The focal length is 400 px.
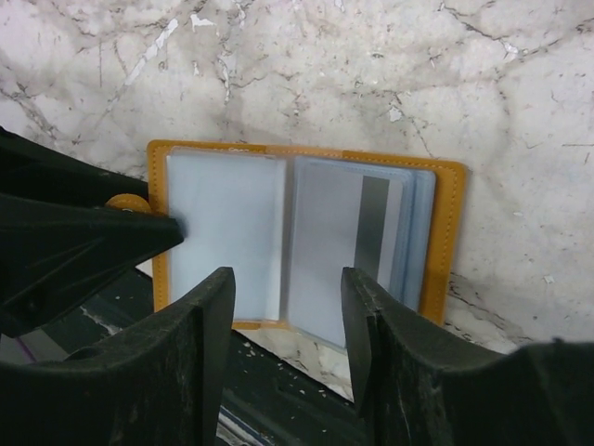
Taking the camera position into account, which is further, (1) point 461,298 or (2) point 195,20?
(2) point 195,20

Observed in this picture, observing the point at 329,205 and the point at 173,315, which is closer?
the point at 173,315

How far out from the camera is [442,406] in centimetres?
5.0

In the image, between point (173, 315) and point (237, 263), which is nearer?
point (173, 315)

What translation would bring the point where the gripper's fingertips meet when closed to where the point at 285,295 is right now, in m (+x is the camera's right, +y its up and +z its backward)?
(-0.003, -0.020, -0.071)

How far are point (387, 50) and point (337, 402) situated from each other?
0.608 ft

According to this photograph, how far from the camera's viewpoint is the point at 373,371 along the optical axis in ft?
0.283

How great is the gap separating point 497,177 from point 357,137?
64 mm

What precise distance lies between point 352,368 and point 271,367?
14.1 centimetres

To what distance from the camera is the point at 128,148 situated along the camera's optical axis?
286 millimetres

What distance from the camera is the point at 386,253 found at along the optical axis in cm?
17.9

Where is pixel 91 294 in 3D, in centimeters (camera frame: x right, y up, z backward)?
(-9.9, -3.4, -19.5)

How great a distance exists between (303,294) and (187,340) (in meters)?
0.128

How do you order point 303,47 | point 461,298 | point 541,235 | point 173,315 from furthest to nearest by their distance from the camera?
1. point 303,47
2. point 461,298
3. point 541,235
4. point 173,315

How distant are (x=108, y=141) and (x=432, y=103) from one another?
0.772 feet

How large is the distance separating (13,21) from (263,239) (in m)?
0.309

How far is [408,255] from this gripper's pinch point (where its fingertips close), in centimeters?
6.0

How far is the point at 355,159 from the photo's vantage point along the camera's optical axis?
0.630ft

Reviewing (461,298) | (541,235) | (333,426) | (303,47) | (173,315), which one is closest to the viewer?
(173,315)

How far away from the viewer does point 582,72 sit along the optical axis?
0.139 meters

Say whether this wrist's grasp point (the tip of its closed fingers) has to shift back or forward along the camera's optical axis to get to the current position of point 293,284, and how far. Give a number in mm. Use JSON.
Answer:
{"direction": "forward", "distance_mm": 66}

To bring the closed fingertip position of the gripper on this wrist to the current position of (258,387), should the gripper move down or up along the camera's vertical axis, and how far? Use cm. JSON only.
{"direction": "down", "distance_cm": 8.7}

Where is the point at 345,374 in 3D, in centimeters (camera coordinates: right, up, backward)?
(2.7, -8.3, -21.9)

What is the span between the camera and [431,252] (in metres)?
0.177

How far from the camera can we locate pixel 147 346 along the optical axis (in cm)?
7.7

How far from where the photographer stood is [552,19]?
141mm

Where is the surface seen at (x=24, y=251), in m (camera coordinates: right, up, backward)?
(-0.113, -0.012, -0.168)
